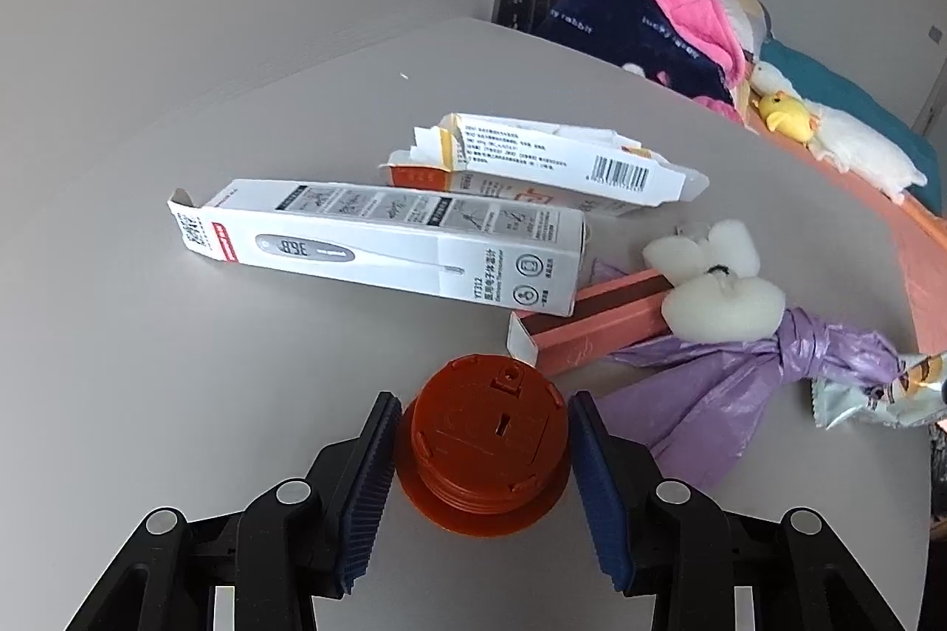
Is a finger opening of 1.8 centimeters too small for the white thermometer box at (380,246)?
yes
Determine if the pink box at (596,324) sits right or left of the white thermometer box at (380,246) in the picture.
right
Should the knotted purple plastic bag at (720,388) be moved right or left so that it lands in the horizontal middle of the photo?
left
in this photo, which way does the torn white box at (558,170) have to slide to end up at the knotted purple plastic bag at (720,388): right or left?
right
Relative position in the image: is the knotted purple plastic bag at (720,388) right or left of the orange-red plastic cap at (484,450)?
right
